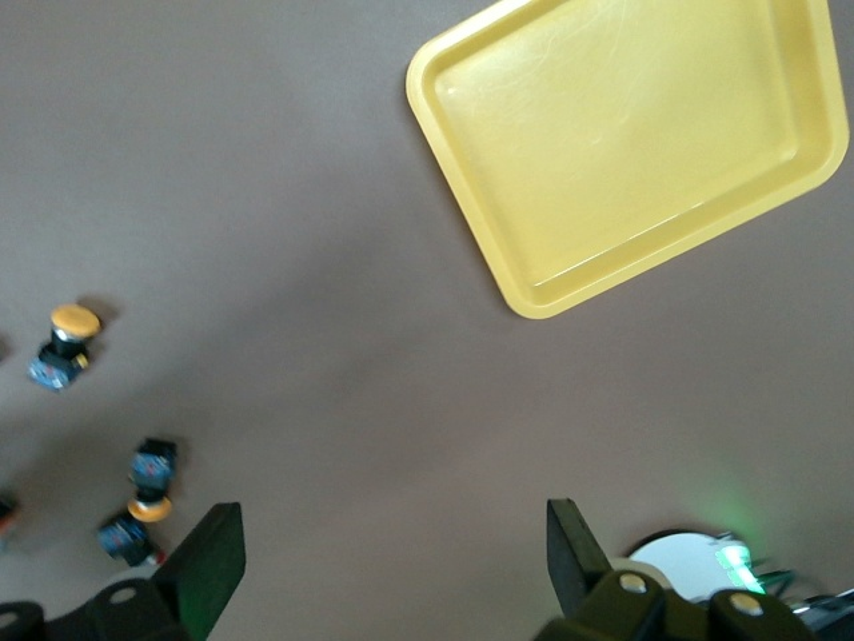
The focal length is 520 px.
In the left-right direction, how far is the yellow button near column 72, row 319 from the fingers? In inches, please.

12.4 left

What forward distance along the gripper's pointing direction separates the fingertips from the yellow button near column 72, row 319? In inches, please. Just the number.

12.4

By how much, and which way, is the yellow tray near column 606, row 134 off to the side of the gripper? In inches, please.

6.8 right

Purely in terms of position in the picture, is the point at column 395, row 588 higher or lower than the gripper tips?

lower

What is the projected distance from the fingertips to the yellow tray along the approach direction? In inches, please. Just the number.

12.7

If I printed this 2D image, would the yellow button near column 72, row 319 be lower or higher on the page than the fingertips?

higher

